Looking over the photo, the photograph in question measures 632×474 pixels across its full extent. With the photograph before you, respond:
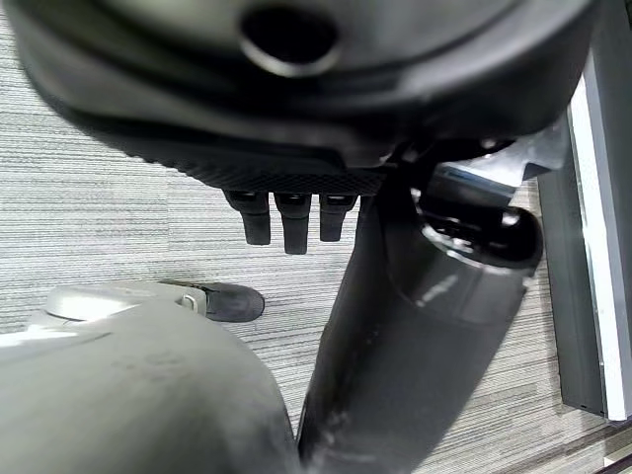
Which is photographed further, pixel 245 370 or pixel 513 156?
pixel 245 370

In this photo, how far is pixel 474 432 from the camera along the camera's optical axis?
699 millimetres

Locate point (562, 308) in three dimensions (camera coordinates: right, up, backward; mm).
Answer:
(605, -156, -783)

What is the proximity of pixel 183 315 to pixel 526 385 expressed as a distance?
879 mm

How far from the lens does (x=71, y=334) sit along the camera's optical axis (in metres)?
0.127

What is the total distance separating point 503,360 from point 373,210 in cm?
82.8

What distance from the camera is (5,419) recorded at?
80mm

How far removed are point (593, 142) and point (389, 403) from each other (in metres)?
0.869

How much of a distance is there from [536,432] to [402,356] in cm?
95.6

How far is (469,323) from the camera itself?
0.063 meters

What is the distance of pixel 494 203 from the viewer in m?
0.063

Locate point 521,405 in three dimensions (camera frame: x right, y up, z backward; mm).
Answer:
(476, -389, -746)

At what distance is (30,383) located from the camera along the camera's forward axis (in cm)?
9.3

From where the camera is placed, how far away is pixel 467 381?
77 millimetres

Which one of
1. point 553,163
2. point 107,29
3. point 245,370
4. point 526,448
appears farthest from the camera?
point 526,448

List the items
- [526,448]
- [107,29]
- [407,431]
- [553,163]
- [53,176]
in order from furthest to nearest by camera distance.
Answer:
[526,448] > [53,176] > [407,431] > [553,163] > [107,29]

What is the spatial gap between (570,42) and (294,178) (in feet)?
0.197

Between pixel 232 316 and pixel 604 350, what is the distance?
2.683 feet

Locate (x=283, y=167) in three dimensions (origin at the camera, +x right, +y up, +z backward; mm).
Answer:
(-11, 20, -72)

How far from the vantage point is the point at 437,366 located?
7.3 cm

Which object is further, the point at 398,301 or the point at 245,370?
the point at 245,370

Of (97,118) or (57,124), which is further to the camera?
(57,124)

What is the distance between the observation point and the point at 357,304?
0.246 feet
